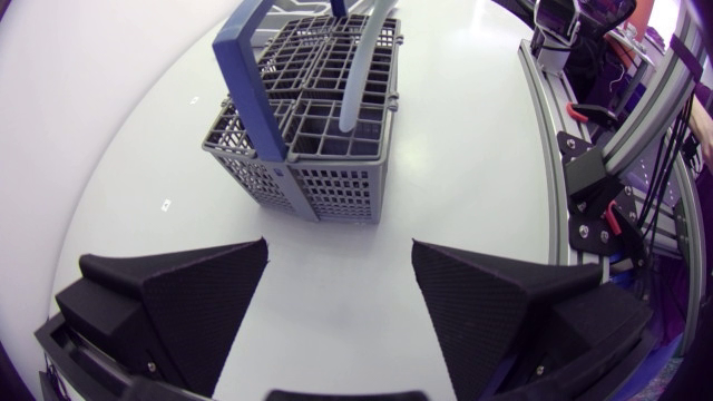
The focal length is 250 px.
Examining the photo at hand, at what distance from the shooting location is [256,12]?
0.101 metres

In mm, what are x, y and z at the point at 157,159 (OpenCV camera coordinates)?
(-334, -39, 357)

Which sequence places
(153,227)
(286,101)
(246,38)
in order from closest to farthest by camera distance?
(246,38) < (286,101) < (153,227)

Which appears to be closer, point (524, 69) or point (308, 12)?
point (524, 69)

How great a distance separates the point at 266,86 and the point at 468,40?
0.442 metres

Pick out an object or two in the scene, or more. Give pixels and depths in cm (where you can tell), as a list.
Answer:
- basket (337,192): 19.4 cm
- pale utensil handle (359,77)

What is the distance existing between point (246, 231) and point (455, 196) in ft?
0.787

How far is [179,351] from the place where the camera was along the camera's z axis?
0.043 meters

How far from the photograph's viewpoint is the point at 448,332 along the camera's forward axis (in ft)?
0.223

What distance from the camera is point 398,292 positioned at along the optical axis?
0.222 m

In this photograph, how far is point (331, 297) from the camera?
22.7cm

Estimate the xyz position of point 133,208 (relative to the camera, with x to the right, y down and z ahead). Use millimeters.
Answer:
(-358, 46, 312)

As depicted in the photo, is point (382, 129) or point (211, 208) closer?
point (382, 129)

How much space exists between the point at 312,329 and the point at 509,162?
30.2 cm

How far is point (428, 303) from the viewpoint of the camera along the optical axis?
0.286 ft

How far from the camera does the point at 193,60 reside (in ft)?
1.733

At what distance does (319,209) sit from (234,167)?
87 mm

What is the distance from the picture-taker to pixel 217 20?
66.4 cm
